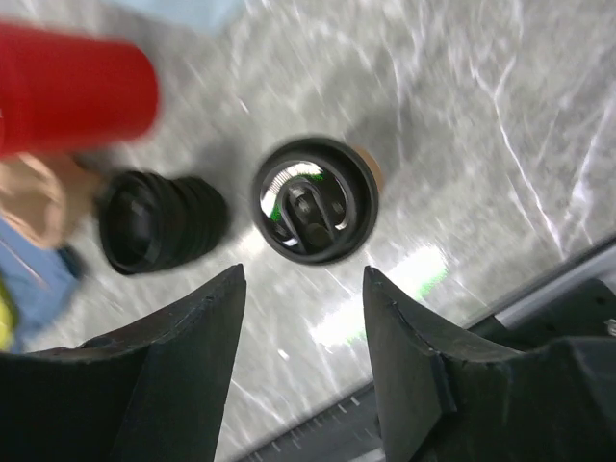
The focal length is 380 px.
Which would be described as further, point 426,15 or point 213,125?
point 213,125

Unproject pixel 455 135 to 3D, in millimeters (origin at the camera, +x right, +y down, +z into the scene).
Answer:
(109, -73, 292)

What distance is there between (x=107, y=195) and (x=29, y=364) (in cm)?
31.6

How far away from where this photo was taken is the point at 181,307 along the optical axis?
10.0cm

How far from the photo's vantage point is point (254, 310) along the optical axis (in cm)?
41.7

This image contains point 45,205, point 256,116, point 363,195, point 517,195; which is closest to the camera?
point 363,195

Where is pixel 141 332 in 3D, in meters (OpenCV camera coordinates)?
(-0.038, 0.023, 0.083)

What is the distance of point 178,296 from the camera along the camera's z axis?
454mm

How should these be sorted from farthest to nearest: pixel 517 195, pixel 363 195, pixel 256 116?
pixel 256 116, pixel 517 195, pixel 363 195

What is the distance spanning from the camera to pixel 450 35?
10.76 inches

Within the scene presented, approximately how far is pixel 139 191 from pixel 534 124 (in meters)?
0.308

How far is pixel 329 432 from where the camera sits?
0.428 m

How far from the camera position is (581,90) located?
0.838 ft

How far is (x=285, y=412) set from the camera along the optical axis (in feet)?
1.466

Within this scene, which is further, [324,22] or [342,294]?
[342,294]

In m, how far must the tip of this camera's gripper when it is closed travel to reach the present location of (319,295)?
0.236

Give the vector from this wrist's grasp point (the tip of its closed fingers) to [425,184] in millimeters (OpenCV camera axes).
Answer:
(96, -55, 161)

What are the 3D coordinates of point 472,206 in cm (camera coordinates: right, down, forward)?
(12.6, -1.8, 30.3)

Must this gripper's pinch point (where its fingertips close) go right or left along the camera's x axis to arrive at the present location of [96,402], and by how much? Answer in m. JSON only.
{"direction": "left", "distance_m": 0.027}

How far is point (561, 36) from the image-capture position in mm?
251

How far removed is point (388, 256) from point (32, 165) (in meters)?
0.365

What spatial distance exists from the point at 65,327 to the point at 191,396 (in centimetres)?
59.0

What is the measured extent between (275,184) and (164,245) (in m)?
0.114

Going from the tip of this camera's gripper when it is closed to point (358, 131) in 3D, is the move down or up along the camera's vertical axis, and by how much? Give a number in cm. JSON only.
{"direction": "up", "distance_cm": 10.0}

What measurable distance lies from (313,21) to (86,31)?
25.3cm

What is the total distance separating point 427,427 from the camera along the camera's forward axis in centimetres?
6.5

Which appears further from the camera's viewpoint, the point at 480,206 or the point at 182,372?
the point at 480,206
